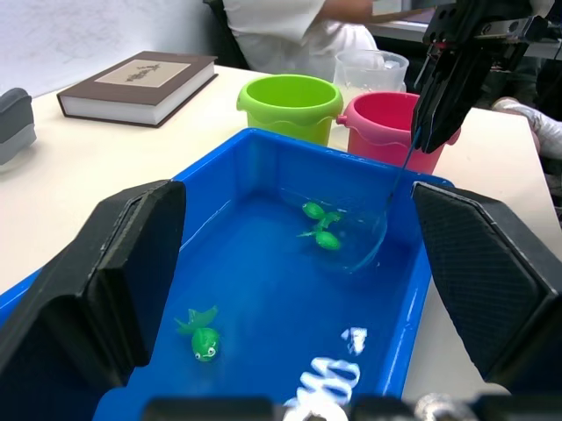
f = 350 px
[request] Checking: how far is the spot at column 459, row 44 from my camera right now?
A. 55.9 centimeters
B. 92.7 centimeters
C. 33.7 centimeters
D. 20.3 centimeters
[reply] D
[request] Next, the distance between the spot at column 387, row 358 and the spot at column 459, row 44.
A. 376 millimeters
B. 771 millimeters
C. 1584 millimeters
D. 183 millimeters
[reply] D
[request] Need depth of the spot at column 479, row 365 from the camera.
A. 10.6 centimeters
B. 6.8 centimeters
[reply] B
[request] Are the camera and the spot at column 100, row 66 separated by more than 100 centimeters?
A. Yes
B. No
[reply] B
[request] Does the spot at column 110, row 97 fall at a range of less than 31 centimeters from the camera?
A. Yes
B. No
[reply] B
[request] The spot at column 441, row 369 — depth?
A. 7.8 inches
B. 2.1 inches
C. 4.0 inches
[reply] A
